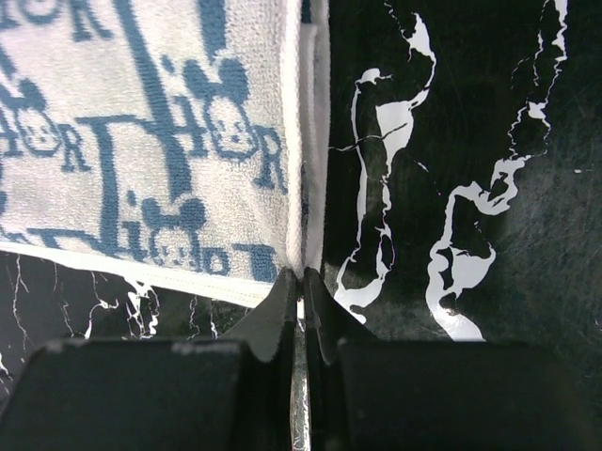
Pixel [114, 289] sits 0.219 meters from the camera.
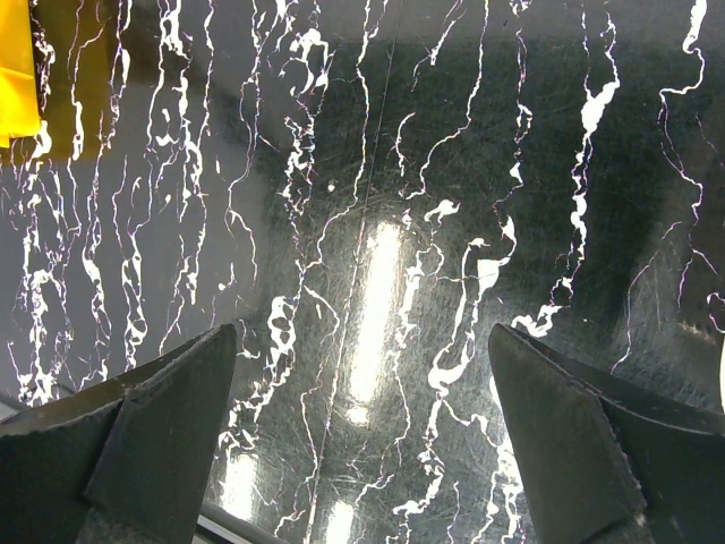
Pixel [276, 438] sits 0.354 meters from the camera.
